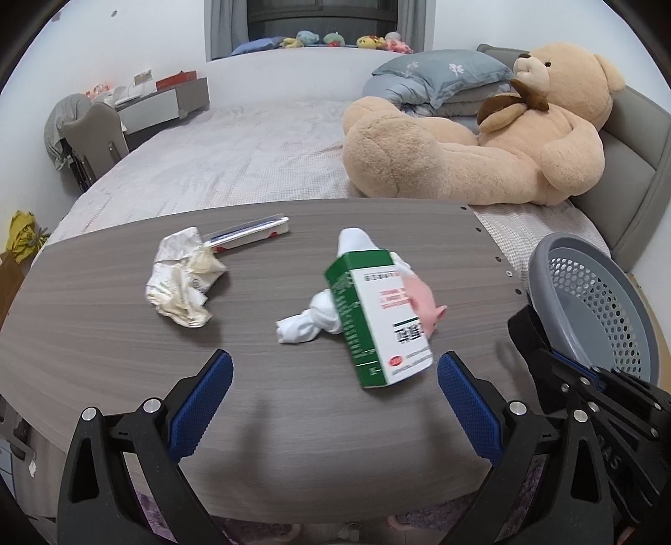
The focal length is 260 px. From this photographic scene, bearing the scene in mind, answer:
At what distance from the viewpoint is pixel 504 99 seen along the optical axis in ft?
1.701

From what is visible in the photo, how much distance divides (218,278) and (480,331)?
0.746 feet

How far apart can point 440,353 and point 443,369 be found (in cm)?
7.0

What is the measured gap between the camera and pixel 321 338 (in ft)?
0.583

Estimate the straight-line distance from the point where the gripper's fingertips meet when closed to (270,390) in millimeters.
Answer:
58

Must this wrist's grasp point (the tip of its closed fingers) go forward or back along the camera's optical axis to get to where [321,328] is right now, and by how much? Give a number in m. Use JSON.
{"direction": "forward", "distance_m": 0.041}

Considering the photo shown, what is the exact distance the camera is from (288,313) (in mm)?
191

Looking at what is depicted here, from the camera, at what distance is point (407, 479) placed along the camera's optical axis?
11.2cm

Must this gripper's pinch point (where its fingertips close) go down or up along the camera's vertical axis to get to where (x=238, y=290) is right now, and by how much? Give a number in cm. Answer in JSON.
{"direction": "up", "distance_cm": 2.7}

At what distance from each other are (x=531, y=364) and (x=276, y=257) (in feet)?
0.736

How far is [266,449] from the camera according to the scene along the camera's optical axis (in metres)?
0.125

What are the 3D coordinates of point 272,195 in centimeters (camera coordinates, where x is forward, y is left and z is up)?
(48.9, 12.9, 17.1)

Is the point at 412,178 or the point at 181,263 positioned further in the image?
the point at 412,178

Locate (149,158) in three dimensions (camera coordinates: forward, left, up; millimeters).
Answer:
(733, 742, 486)

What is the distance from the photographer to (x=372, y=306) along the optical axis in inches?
5.46

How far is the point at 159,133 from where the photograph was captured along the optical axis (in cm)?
101.5

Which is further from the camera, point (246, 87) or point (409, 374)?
point (246, 87)

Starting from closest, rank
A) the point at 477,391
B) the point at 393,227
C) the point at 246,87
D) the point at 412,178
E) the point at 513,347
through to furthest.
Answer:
the point at 477,391, the point at 513,347, the point at 393,227, the point at 412,178, the point at 246,87

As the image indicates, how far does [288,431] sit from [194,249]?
0.505ft

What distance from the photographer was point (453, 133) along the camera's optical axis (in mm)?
616

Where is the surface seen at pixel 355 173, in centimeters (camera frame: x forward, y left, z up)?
(40.3, -3.2, 18.0)

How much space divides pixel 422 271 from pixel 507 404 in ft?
0.551

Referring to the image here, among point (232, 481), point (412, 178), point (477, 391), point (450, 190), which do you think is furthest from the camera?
point (450, 190)

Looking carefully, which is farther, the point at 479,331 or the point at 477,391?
the point at 479,331

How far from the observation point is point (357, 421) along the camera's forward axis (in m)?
0.139

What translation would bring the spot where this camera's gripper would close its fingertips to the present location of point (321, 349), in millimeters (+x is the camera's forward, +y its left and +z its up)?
(41, 10, -12)

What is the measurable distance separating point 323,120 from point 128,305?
1.047 meters
